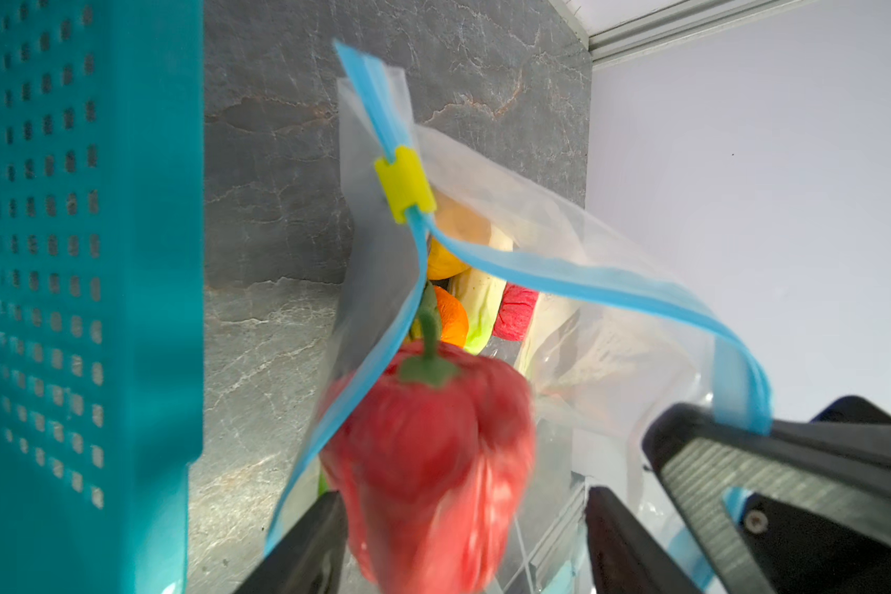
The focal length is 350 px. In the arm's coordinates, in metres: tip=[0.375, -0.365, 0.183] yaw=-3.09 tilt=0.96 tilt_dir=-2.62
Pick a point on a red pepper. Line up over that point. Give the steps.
Red pepper: pixel (461, 460)
Where the gripper would land: (438, 505)
Offset right in the image ≈ 0.009 m
Offset up in the image ≈ 0.009 m
Image right, in the arm's axes = (cos(yaw), sin(yaw)) = (cos(-3.09), sin(-3.09)) = (-0.999, -0.052)
Image up, in the arm's axes = (-sin(yaw), cos(yaw)) = (0.052, -0.999)
Move = offset right × image right + offset up × image up = 0.009 × (-0.999, -0.052) + 0.009 × (0.052, -0.999) = (-0.009, -0.009) m
New position = tip + move = (0.375, -0.365) + (-0.009, -0.009) = (0.366, -0.374) m
Length of the move = √((-0.009)² + (-0.009)²) = 0.013 m
Lined up already (within 0.02 m)? 0.013 < 0.02, so yes
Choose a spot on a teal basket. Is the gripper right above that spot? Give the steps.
Teal basket: pixel (77, 374)
Where the gripper would land: (438, 505)
Offset right in the image ≈ -0.058 m
Offset up in the image ≈ 0.033 m
Image right, in the arm's axes = (cos(yaw), sin(yaw)) = (cos(-3.09), sin(-3.09)) = (-0.999, -0.052)
Image up, in the arm's axes = (-sin(yaw), cos(yaw)) = (0.052, -0.999)
Move = offset right × image right + offset up × image up = -0.058 × (-0.999, -0.052) + 0.033 × (0.052, -0.999) = (0.060, -0.030) m
New position = tip + move = (0.375, -0.365) + (0.060, -0.030) = (0.435, -0.395) m
Length of the move = √(0.060² + (-0.030)²) = 0.067 m
Lined up (within 0.02 m)? 0.067 ≥ 0.02, so no
